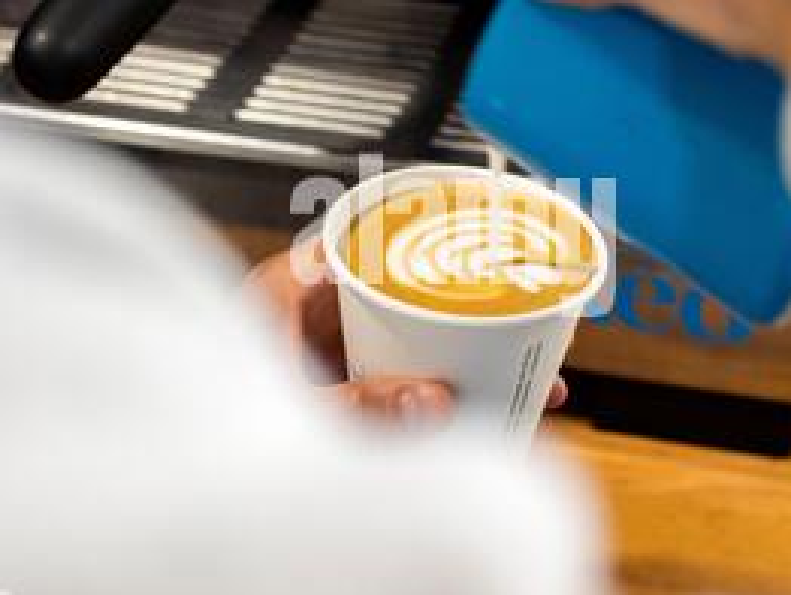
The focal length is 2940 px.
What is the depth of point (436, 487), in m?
0.589
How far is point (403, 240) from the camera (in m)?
0.880
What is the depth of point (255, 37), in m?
1.209
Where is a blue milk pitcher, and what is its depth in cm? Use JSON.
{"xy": [653, 125], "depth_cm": 74.8}
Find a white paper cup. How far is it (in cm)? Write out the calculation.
Position in the image: (448, 339)
Endpoints: (324, 225), (550, 388)
Size in pixels = √((550 - 324)² + (388 - 225)²) = 279 px
Real size ≈ 8.2 cm
Depth = focal length × real size / size in pixels = 2940 × 8.2 / 279 = 86.4 cm
